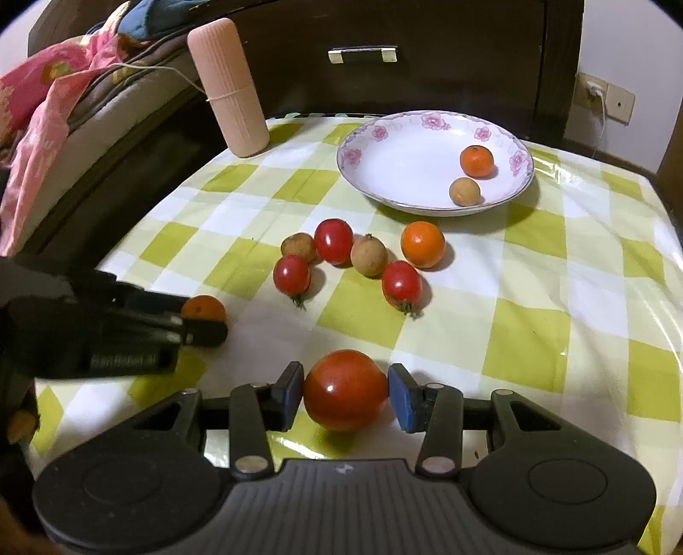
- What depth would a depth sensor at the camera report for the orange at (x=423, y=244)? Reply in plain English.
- Looks like 210 mm.
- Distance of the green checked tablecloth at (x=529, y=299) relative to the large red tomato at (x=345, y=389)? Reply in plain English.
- 153 mm
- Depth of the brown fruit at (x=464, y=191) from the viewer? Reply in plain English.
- About 234 mm.
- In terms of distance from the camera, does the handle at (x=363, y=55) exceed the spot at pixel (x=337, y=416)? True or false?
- True
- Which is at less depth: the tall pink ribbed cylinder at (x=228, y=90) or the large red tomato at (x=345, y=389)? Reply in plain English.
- Going with the large red tomato.
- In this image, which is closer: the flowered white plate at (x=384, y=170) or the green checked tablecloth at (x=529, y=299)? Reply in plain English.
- The green checked tablecloth, it seems.
